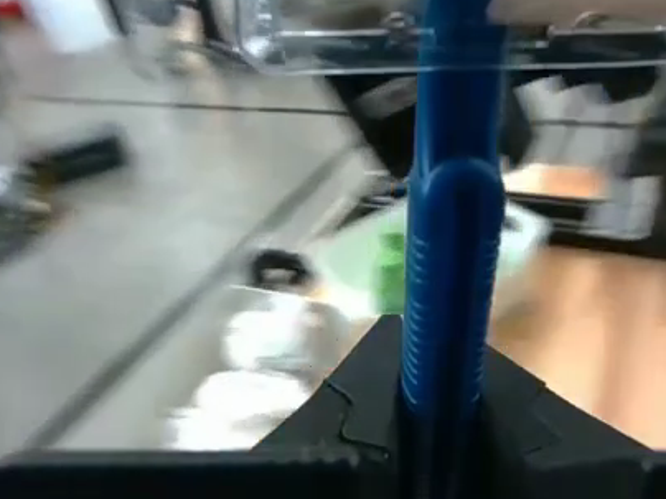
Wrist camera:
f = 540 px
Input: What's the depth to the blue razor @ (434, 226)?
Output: approximately 0.06 m
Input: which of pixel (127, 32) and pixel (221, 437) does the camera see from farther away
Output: pixel (127, 32)
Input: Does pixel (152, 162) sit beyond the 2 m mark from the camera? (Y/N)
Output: Y
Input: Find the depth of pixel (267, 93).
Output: approximately 3.79 m
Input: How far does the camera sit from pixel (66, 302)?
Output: approximately 2.18 m
